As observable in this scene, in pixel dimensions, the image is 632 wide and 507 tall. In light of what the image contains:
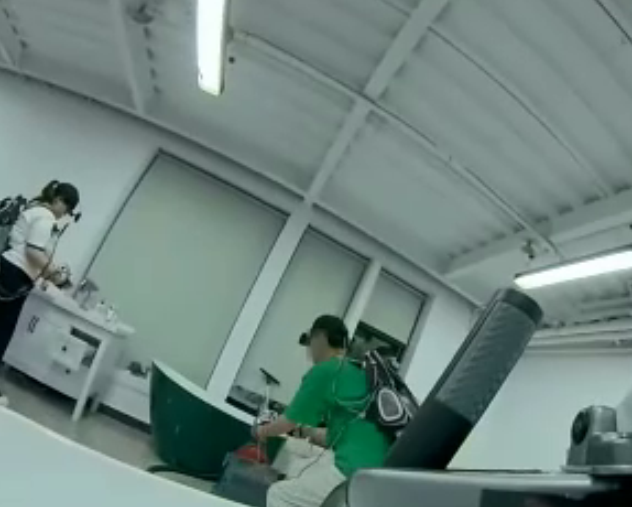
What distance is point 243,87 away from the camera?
284.3 cm

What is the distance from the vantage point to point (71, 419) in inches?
80.13

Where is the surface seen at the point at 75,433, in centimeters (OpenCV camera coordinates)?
(-175.2, 113.2, 186.9)

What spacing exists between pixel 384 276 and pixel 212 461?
8.676ft

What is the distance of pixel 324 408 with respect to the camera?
139.4cm

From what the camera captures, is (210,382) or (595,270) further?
(210,382)

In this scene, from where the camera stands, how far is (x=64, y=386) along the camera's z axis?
2.12 m

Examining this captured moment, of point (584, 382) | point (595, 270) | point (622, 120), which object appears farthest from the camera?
point (584, 382)

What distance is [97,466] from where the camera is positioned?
624 millimetres

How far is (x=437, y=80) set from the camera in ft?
6.72

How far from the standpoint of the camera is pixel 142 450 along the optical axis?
213.7cm

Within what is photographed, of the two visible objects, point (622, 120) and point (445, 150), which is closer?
point (622, 120)

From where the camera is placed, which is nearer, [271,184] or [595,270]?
[595,270]

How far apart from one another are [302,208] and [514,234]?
2136 millimetres

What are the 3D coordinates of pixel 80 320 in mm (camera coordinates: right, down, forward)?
(-1833, 411, 2309)

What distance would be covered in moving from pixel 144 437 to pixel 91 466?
229.9cm

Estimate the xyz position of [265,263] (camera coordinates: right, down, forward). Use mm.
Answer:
(-513, 93, 3436)

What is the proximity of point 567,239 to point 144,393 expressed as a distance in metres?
3.77

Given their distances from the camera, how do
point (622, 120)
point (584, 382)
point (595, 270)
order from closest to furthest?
point (622, 120)
point (595, 270)
point (584, 382)

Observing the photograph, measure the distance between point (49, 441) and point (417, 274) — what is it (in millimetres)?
3723

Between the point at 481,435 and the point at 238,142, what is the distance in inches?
173.27

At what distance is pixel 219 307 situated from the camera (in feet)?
10.69

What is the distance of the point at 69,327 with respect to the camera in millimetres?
2262
